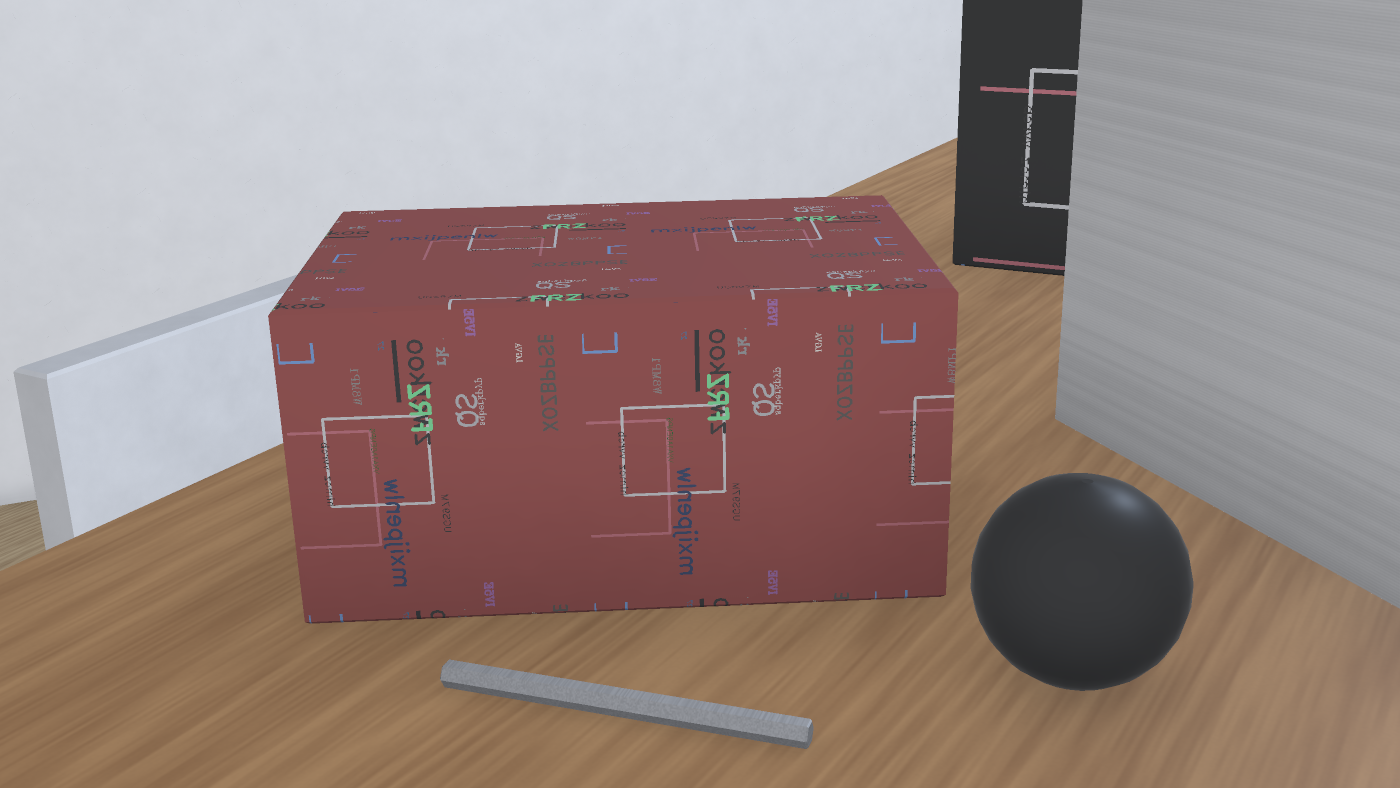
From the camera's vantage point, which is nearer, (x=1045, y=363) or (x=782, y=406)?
(x=782, y=406)

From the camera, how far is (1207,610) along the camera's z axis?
0.31m

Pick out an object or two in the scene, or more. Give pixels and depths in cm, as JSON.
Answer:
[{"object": "ball", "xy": [1081, 581], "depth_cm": 26.2}]

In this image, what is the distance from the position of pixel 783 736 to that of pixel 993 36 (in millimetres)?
335

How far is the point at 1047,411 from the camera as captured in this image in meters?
0.42

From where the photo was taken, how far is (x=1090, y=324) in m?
0.39

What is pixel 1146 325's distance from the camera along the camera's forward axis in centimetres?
37.3

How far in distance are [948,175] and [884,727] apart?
0.48 metres

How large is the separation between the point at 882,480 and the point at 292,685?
0.12m

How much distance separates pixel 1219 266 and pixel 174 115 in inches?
94.09

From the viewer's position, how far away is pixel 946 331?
298 mm

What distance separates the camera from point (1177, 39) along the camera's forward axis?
347mm

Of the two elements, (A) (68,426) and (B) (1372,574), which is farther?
(A) (68,426)

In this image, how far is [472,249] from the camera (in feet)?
1.08

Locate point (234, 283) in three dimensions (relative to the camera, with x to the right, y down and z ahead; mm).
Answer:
(-796, -189, 2606)

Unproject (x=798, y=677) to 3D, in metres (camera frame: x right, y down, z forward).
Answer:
(0.019, 0.054, 0.289)

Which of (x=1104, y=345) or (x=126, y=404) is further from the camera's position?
(x=126, y=404)

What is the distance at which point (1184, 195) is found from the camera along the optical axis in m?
0.35
